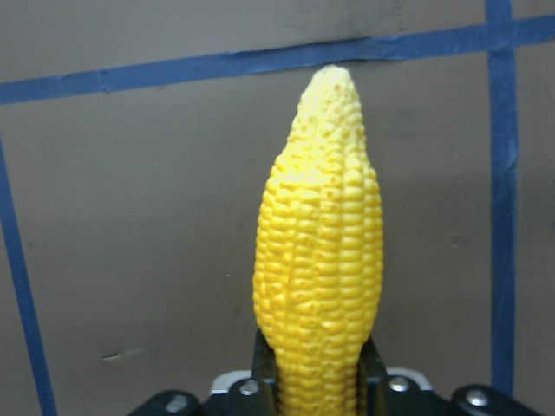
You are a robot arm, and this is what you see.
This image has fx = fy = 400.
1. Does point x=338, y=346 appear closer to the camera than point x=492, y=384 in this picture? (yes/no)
Yes
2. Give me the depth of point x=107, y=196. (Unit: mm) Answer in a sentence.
The camera is 196 mm from point x=107, y=196.
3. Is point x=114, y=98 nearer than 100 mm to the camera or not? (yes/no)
No
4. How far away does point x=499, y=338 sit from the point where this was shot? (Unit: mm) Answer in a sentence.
The camera is 179 mm from point x=499, y=338.
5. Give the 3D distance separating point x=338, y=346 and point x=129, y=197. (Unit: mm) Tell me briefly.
Straight line: 123 mm.
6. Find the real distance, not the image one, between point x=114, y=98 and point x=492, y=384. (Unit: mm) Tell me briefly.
Just about 219 mm.
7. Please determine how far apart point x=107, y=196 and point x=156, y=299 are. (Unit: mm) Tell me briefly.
Close to 56 mm.
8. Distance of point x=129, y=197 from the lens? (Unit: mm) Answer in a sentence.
It's roughly 194 mm from the lens.
